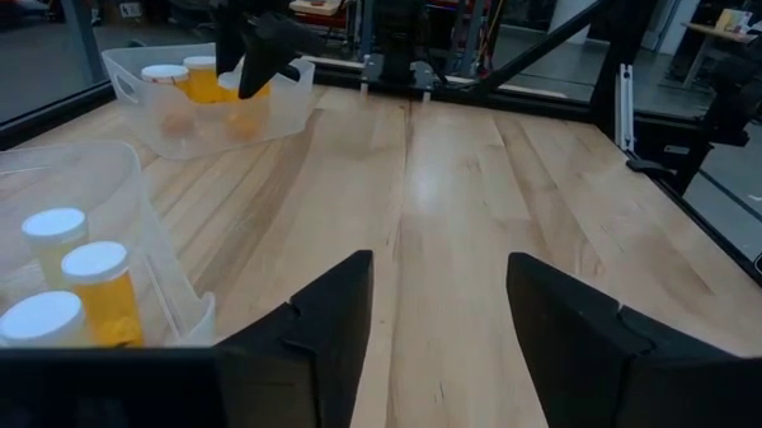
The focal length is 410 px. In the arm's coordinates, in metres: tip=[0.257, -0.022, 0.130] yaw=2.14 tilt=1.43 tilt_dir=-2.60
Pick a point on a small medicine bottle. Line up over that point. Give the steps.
Small medicine bottle: at (94, 264)
Going straight down, the gripper lands: below the image
Offset right in the image ≈ -0.158 m
Offset up in the image ≈ 0.077 m
Image right, in the arm's axes = (cos(yaw), sin(yaw)) = (cos(2.14), sin(2.14)) = (-0.539, 0.842)
Image up, in the arm's axes = (-sin(yaw), cos(yaw)) = (-0.842, -0.539)
Move = offset right × image right + offset up × image up = -0.158 × (-0.539, 0.842) + 0.077 × (-0.842, -0.539) = (0.020, -0.175) m
New position = tip + move = (0.257, -0.022) + (0.020, -0.175) = (0.277, -0.197) m
Distance to move = √(0.020² + (-0.175)²) = 0.176 m
Already lined up (within 0.02 m)? 0.176 ≥ 0.02, so no
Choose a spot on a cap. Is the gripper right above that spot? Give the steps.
Cap: at (55, 225)
Going straight down, the gripper lands: below the image
Offset right in the image ≈ -0.191 m
Offset up in the image ≈ 0.098 m
Image right, in the arm's axes = (cos(yaw), sin(yaw)) = (cos(2.14), sin(2.14)) = (-0.539, 0.842)
Image up, in the arm's axes = (-sin(yaw), cos(yaw)) = (-0.842, -0.539)
Move = offset right × image right + offset up × image up = -0.191 × (-0.539, 0.842) + 0.098 × (-0.842, -0.539) = (0.020, -0.214) m
New position = tip + move = (0.257, -0.022) + (0.020, -0.214) = (0.277, -0.236) m
Distance to move = √(0.020² + (-0.214)²) = 0.215 m
Lined up (within 0.02 m)? 0.215 ≥ 0.02, so no
